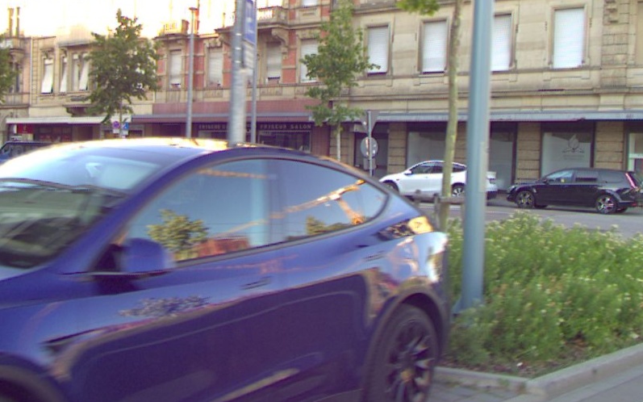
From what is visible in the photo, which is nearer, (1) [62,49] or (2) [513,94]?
(2) [513,94]

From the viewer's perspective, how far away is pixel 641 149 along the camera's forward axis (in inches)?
1238

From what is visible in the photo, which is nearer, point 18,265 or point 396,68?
point 18,265

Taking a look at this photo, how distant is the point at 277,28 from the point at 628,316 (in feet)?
110

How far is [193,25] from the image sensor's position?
142 feet

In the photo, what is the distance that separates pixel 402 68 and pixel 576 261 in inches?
1137

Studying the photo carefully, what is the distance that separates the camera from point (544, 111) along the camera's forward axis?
1240 inches

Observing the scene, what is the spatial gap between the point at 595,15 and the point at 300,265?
3088 cm

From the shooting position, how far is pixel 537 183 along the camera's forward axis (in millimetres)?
29157

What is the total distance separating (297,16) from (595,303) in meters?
34.1

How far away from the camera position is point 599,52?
32299 millimetres

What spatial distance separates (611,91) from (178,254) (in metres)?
31.1

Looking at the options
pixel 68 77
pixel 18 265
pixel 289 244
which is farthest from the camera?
pixel 68 77

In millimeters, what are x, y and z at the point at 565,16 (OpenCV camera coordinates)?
(9436, -7034, 33120)

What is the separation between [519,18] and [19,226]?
31.7 metres

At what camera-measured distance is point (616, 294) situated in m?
7.22

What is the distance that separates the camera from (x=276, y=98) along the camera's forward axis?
40279 mm

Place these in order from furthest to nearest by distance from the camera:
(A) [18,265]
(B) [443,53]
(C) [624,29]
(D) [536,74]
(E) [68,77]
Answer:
(E) [68,77] > (B) [443,53] > (D) [536,74] > (C) [624,29] > (A) [18,265]

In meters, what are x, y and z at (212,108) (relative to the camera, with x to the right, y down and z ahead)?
(-5.93, -4.79, 42.63)

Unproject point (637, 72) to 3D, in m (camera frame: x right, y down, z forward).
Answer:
(11.54, -4.63, 31.55)

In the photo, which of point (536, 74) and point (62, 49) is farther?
point (62, 49)

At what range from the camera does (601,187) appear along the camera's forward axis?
2807cm

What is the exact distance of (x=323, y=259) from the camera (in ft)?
14.0
